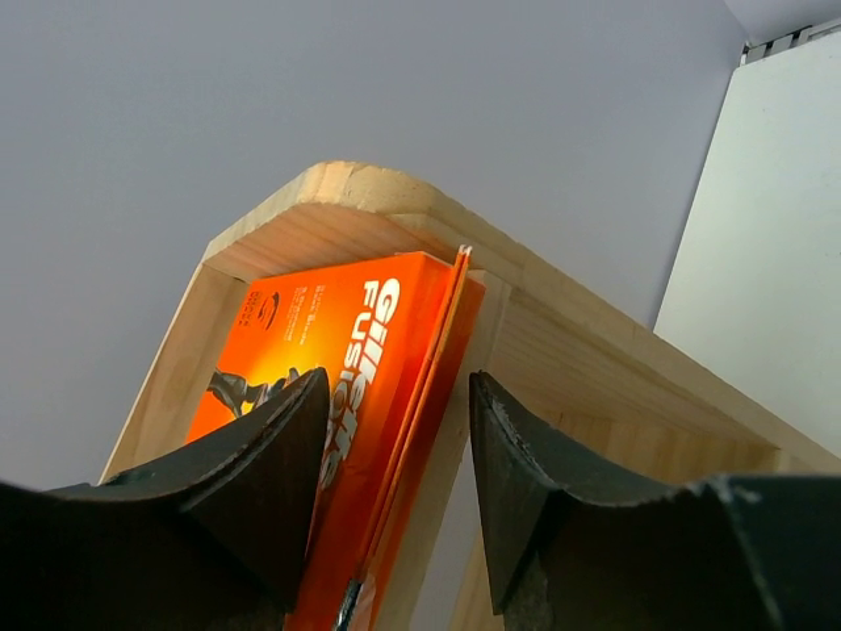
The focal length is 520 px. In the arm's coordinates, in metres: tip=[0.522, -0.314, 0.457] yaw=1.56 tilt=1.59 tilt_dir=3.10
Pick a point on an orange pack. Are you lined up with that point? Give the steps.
Orange pack: at (363, 321)
Spot straight below the gripper: (400, 380)
Error right in the picture ≈ -0.005 m
Error up in the picture ≈ 0.020 m
Picture right, in the arm's axes = (cos(yaw), sin(yaw)) = (cos(1.56), sin(1.56)) = (0.011, 1.000)
Picture up, in the arm's axes = (-sin(yaw), cos(yaw)) = (-1.000, 0.011)
Move = error right × picture right + error up × picture up = -0.005 × (0.011, 1.000) + 0.020 × (-1.000, 0.011) = (-0.020, -0.005) m
Target = tip + move = (0.522, -0.314) + (-0.020, -0.005) = (0.502, -0.319) m
Length of the move = √((-0.020)² + (-0.005)²) = 0.021 m
Lined up (within 0.02 m)? 0.021 ≥ 0.02, so no
